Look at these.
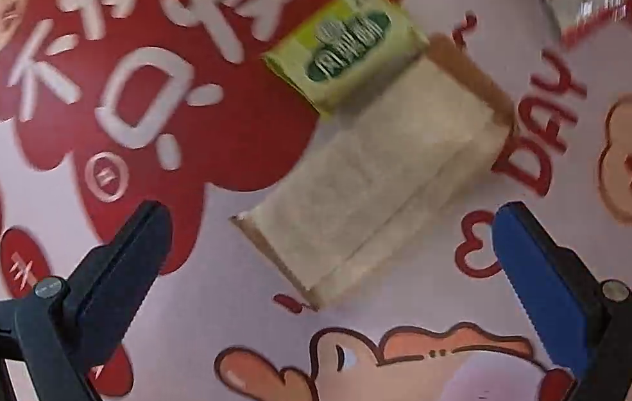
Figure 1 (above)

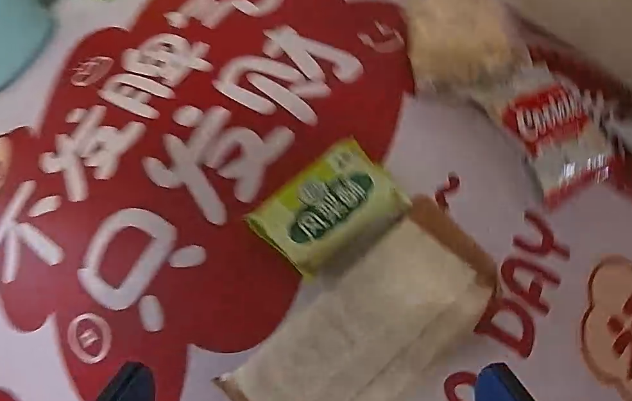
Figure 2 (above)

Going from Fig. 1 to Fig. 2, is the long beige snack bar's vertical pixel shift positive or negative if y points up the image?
negative
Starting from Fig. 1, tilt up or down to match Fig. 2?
up
